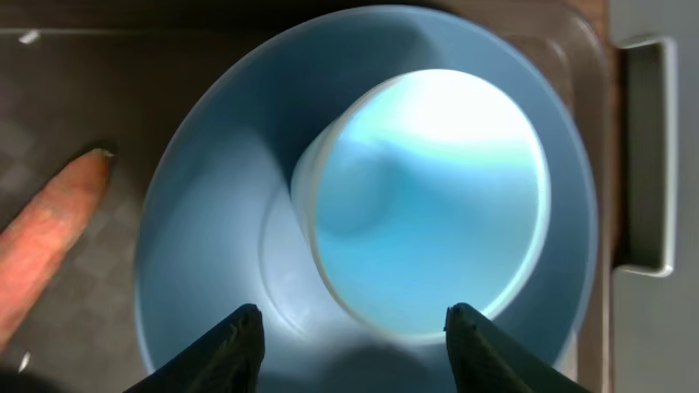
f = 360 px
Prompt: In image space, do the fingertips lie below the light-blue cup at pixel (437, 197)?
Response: yes

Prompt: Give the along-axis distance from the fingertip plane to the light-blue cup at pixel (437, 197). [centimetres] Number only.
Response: 6.3

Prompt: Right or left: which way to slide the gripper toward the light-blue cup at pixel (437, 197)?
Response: right

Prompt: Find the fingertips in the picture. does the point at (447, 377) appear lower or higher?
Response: lower

